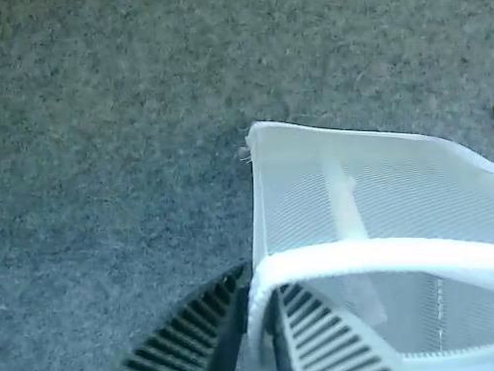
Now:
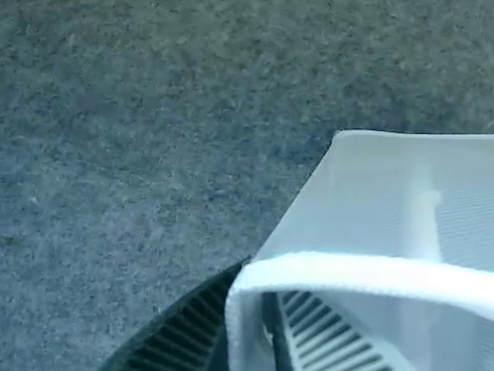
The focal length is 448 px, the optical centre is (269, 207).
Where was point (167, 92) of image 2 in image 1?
[79, 170]
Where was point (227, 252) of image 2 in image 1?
[178, 283]
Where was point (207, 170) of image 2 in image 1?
[136, 221]
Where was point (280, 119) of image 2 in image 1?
[181, 151]
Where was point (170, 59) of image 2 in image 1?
[71, 141]
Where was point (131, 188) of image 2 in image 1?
[80, 263]
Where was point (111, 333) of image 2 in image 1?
out of view
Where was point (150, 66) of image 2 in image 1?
[57, 154]
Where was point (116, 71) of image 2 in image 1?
[31, 171]
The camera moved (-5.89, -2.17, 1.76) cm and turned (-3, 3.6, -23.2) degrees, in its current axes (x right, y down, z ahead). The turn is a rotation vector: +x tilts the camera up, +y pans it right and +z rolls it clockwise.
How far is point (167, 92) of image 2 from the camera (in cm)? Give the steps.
Same point in image 1: (79, 170)
Lens distortion: small
With the camera's turn undone = (79, 170) rotated by (3, -3.6, 23.2) degrees = (80, 65)
Shift in x = 80 - 167 = -87 px
Pixels from centre = 80 - 269 = -189 px
Depth = (focal length * move right - pixels from centre * move ahead) / shift = (448 * (-5.89) - (-189) * 1.76) / (-87) = (-2638.72 - (-332.64)) / (-87) = -2306.08 / (-87) = 26.5 cm
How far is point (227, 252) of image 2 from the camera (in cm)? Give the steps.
Same point in image 1: (178, 283)
Lens distortion: small
With the camera's turn undone = (178, 283) rotated by (3, -3.6, 23.2) degrees = (131, 213)
Shift in x = 131 - 227 = -96 px
Pixels from centre = 131 - 269 = -138 px
Depth = (focal length * move right - pixels from centre * move ahead) / shift = (448 * (-5.89) - (-138) * 1.76) / (-96) = (-2638.72 - (-242.88)) / (-96) = -2395.84 / (-96) = 25.0 cm
